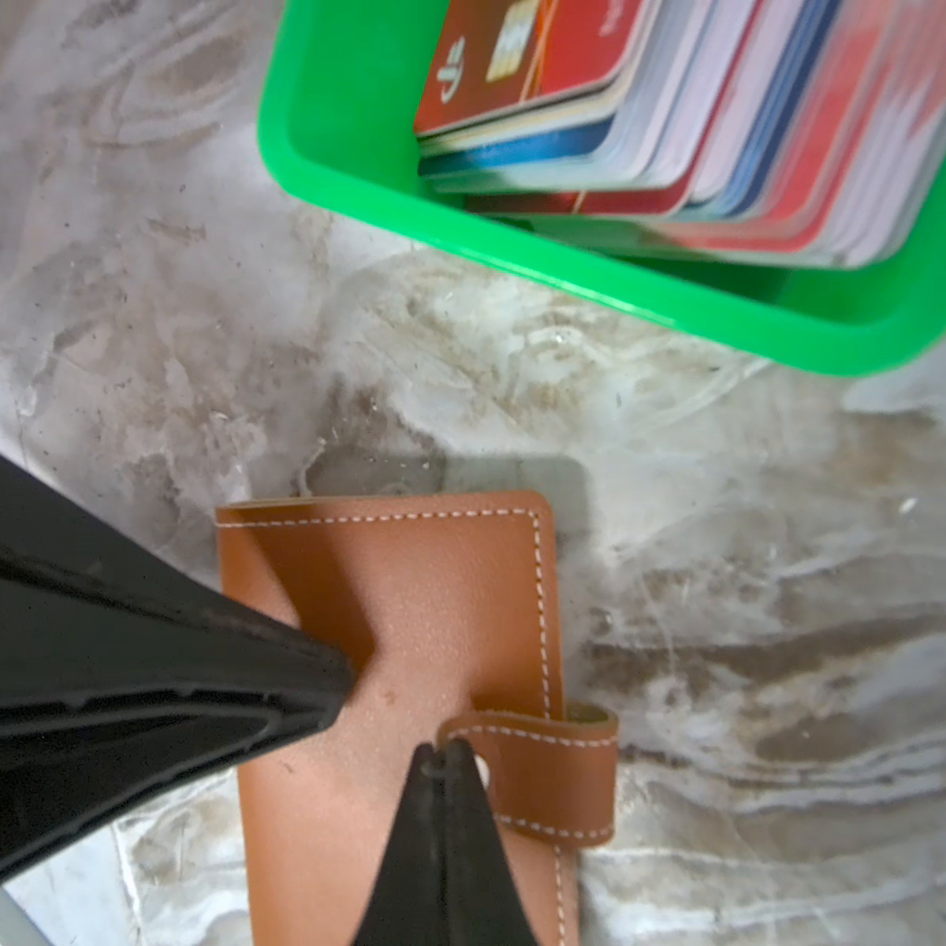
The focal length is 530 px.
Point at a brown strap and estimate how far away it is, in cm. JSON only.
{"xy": [550, 779], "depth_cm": 9.7}
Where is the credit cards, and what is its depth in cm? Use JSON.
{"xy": [680, 107], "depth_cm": 6.7}
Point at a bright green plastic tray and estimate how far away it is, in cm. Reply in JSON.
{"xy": [599, 278], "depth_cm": 6.9}
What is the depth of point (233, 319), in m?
0.13
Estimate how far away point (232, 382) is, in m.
0.13
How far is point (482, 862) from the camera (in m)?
0.07
